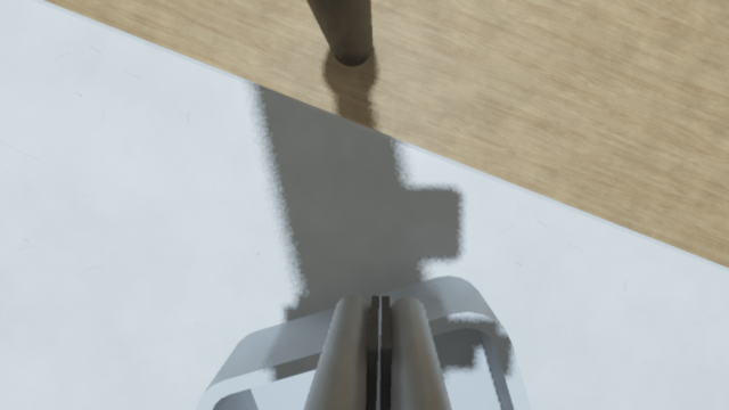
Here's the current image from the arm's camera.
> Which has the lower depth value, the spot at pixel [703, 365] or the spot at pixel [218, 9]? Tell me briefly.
The spot at pixel [703, 365] is in front.
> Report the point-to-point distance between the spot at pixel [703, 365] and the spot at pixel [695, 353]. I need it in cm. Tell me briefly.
Approximately 0.8cm.
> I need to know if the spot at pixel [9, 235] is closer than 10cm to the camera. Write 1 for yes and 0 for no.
0
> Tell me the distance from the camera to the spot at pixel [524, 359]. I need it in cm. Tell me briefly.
It's about 22.5cm away.
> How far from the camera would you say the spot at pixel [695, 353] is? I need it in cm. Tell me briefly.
About 22.2cm.
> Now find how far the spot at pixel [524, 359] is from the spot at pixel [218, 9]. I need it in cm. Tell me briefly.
I'd say 93.0cm.
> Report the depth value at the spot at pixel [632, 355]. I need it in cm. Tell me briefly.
Somewhere near 22.3cm.
